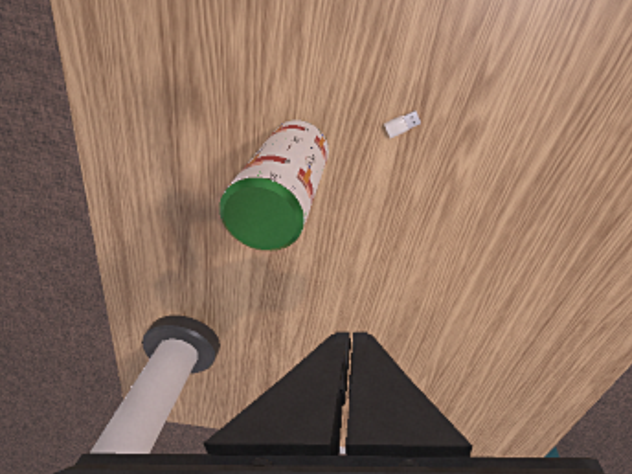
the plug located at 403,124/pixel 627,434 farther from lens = pixel 627,434
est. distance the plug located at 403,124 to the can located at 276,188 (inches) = 5.8
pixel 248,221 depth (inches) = 9.4
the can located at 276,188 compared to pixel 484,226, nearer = can located at 276,188
